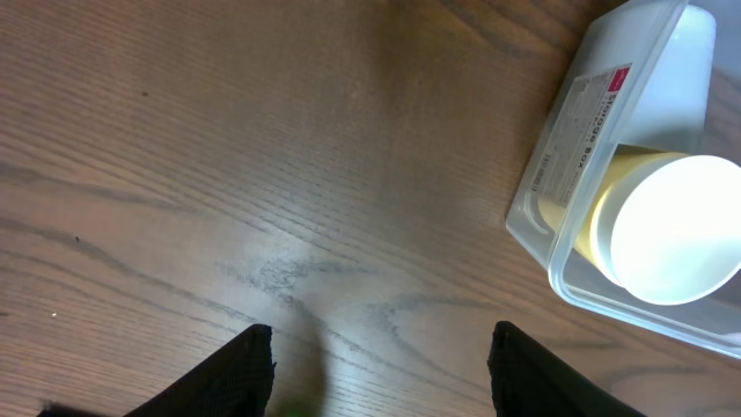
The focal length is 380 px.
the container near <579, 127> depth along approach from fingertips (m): 0.146
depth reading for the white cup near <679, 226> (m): 0.186
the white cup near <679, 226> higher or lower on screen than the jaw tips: higher
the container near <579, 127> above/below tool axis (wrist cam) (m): up by 0.019
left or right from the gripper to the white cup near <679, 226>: right
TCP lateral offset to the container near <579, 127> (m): right by 0.121
